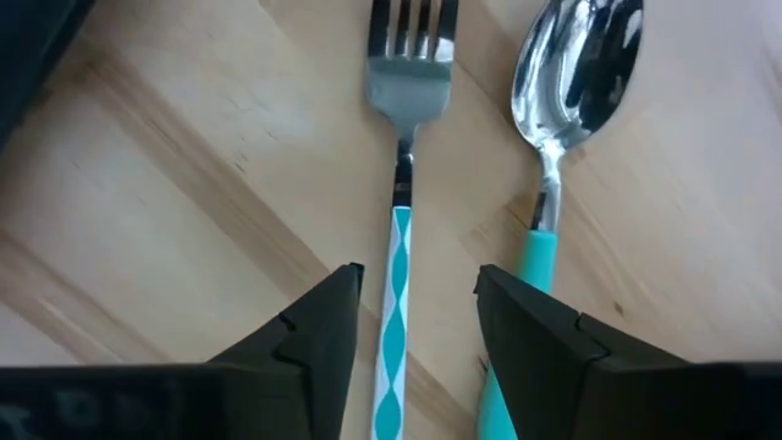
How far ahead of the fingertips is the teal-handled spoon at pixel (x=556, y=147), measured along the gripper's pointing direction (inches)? 1.6
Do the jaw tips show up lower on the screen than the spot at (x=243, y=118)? yes
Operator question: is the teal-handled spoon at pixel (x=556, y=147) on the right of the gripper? yes
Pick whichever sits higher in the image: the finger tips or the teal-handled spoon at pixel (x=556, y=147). the teal-handled spoon at pixel (x=556, y=147)
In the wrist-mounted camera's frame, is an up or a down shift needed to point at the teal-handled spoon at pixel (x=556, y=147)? up
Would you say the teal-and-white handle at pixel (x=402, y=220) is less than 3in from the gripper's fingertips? yes
